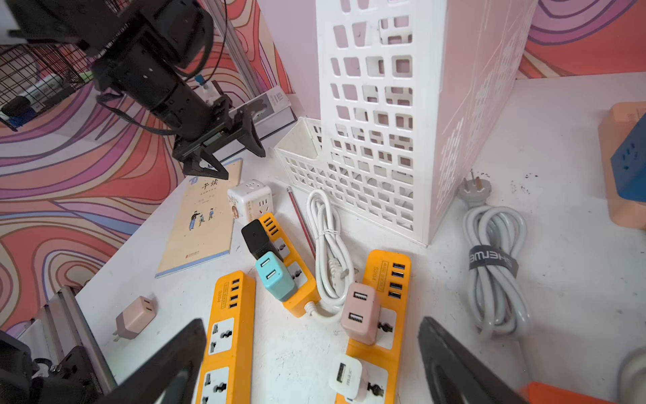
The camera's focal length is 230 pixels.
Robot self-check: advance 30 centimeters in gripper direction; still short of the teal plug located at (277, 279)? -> No
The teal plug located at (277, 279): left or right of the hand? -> Left
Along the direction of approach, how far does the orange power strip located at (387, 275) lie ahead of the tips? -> 13.5 centimeters
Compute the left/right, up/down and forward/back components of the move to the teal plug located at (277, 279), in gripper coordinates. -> Left: 4.1 centimeters, down: 9.5 centimeters, forward: 12.4 centimeters
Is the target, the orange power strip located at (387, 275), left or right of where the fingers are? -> Right
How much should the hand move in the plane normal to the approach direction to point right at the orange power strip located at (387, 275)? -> Right: 8.3 centimeters, down: 9.8 centimeters
